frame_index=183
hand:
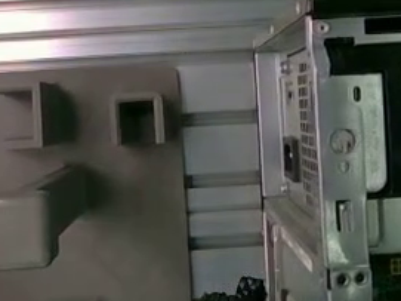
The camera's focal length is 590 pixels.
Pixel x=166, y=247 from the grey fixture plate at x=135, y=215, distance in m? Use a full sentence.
As the crow flies, pixel x=166, y=247 to the grey fixture plate at x=135, y=215 is 0.028 m.
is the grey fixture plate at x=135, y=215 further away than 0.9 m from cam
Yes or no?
No.
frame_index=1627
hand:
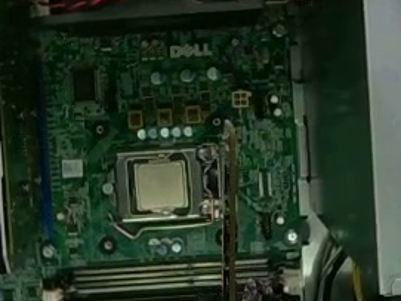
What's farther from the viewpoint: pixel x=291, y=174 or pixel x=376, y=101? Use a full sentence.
Between pixel x=291, y=174 and pixel x=376, y=101, the greater distance from the camera belongs to pixel x=291, y=174.
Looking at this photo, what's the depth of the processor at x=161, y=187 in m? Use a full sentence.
In this image, the depth of the processor at x=161, y=187 is roughly 0.377 m.
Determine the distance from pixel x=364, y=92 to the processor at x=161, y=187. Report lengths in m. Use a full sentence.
The estimated distance from the processor at x=161, y=187 to pixel x=364, y=92 is 0.171 m.
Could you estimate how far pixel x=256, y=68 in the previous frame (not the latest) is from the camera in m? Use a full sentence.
From the lens, pixel x=256, y=68 in the previous frame (not the latest) is about 0.371 m away.
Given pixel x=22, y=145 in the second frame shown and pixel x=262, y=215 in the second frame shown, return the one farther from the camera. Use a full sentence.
Of pixel x=22, y=145 in the second frame shown and pixel x=262, y=215 in the second frame shown, the one farther from the camera is pixel x=262, y=215 in the second frame shown.
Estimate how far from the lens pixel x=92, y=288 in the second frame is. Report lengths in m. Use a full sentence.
Pixel x=92, y=288 in the second frame has a depth from the camera of 0.389 m.
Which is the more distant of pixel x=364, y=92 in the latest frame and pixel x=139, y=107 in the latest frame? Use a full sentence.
Comparing pixel x=364, y=92 in the latest frame with pixel x=139, y=107 in the latest frame, the object at greater depth is pixel x=139, y=107 in the latest frame.
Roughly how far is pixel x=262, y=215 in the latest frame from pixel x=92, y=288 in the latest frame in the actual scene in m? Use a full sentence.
Going straight from pixel x=262, y=215 in the latest frame to pixel x=92, y=288 in the latest frame covers 0.120 m.
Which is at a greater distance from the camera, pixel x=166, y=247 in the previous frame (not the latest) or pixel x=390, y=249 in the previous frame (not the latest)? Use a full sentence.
Of the two, pixel x=166, y=247 in the previous frame (not the latest) and pixel x=390, y=249 in the previous frame (not the latest), the farther is pixel x=166, y=247 in the previous frame (not the latest).
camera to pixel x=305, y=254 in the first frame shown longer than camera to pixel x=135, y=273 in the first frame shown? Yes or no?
No.
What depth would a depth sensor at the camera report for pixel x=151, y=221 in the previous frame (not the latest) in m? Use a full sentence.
The estimated depth of pixel x=151, y=221 in the previous frame (not the latest) from the camera is 0.378 m.
